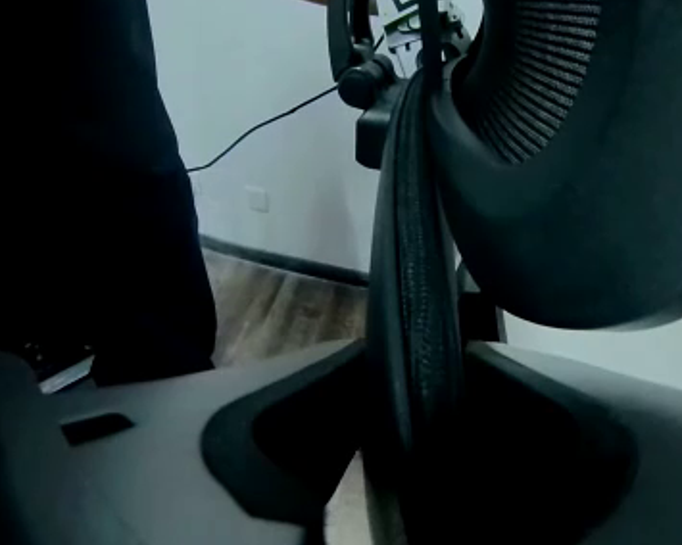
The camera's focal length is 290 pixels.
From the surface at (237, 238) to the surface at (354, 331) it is 63.5 cm.
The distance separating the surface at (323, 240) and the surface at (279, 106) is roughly 52.1 cm.
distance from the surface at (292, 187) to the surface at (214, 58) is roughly 48.3 cm
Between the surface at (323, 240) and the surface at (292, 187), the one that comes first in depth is the surface at (292, 187).
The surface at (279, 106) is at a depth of 80.0 cm.
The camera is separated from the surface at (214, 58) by 74.0 cm.
